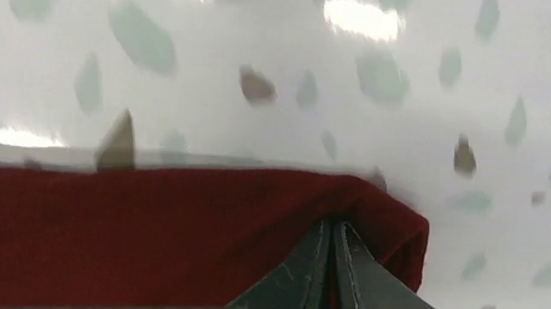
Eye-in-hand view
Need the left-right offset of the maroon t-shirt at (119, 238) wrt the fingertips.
For the maroon t-shirt at (119, 238): 6.4 cm left.
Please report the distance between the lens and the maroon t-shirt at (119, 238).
About 14.4 cm.
